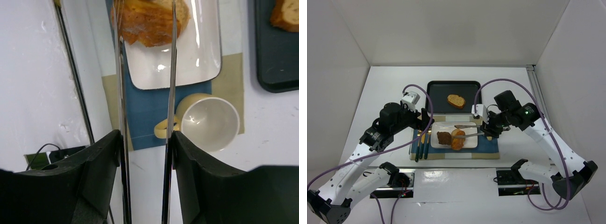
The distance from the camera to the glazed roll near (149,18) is 0.246 m.
